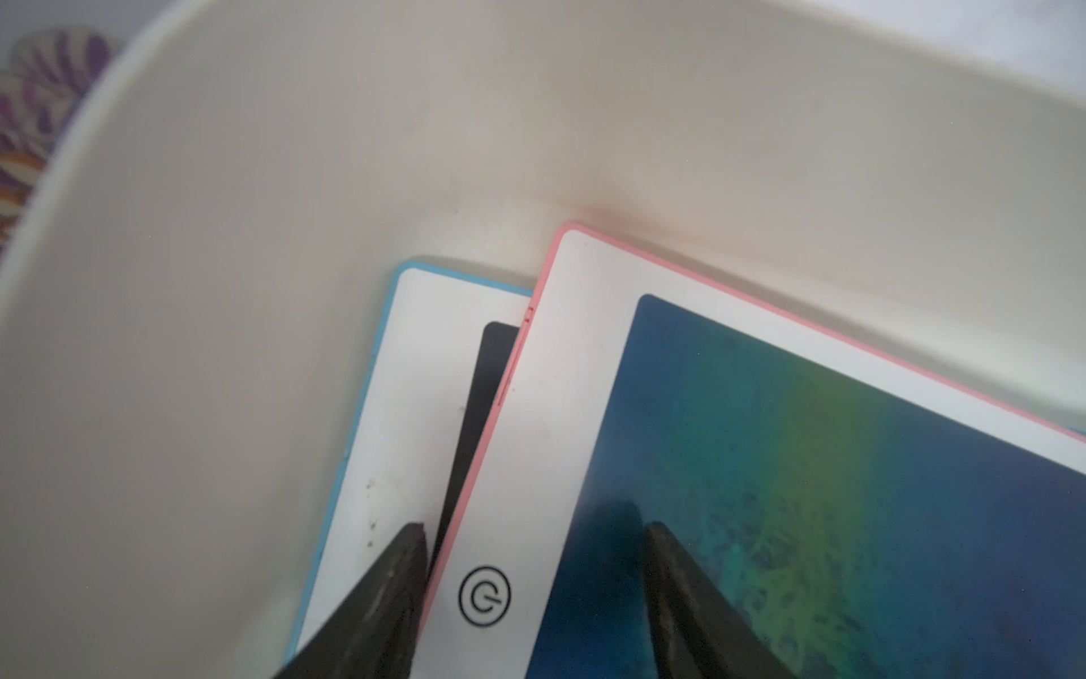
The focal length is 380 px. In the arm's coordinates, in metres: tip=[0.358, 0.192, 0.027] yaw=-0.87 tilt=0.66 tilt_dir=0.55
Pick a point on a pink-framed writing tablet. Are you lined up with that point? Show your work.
Pink-framed writing tablet: at (587, 412)
Where the gripper would land if it went straight down: (538, 545)
Gap right in the picture ≈ 0.013 m
Gap up in the picture ≈ 0.031 m
Picture right, in the arm's axes = (cos(yaw), sin(yaw)) = (cos(-0.87), sin(-0.87)) = (0.645, -0.764)
Picture up, in the arm's axes = (-sin(yaw), cos(yaw)) = (0.764, 0.645)
Move = gap right × picture right + gap up × picture up = 0.013 × (0.645, -0.764) + 0.031 × (0.764, 0.645) = (0.032, 0.010) m
New position = tip + move = (0.358, 0.192) + (0.032, 0.010) = (0.390, 0.202) m
Length of the move = √(0.032² + 0.010²) = 0.034 m
Lined up (within 0.02 m)? 0.034 ≥ 0.02, so no
